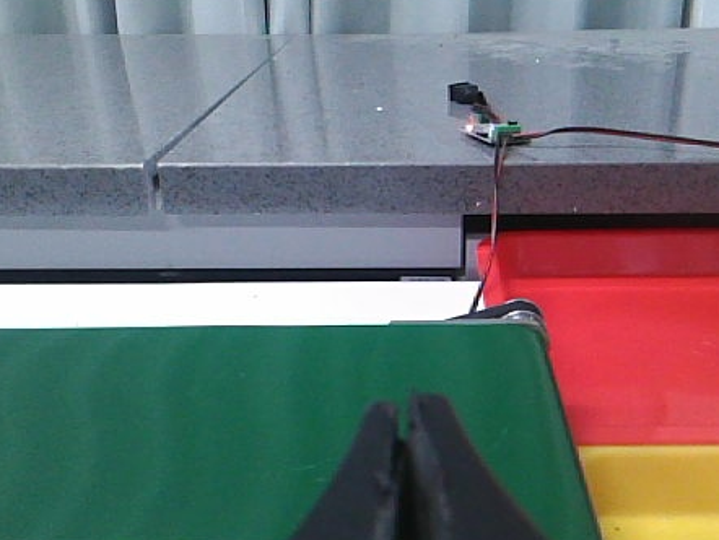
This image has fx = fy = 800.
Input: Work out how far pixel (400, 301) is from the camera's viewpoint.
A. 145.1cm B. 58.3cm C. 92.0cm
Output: B. 58.3cm
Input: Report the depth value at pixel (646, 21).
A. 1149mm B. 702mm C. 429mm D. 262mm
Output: A. 1149mm
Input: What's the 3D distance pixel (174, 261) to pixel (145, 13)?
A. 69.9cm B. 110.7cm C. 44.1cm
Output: A. 69.9cm
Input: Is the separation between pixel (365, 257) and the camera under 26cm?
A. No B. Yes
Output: A. No
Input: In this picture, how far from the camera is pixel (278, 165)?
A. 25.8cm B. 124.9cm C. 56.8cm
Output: C. 56.8cm
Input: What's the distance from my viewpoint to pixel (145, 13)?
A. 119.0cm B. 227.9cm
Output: A. 119.0cm
